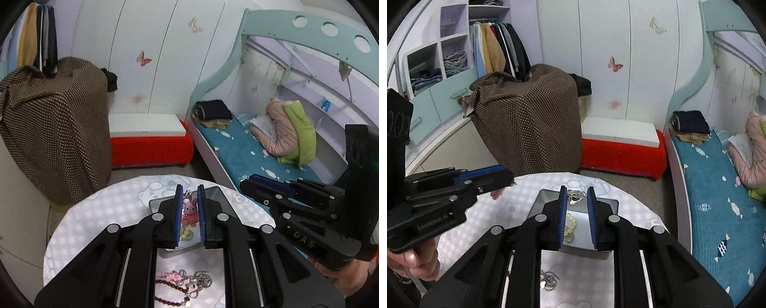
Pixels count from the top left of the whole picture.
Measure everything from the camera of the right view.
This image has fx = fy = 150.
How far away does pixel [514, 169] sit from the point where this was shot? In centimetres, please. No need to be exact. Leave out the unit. 91
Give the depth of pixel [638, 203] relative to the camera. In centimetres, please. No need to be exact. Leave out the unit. 29
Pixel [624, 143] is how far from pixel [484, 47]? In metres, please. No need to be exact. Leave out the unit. 1.24
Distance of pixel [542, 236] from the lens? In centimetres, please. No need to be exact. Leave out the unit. 7
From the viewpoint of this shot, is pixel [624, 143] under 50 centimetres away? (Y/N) N
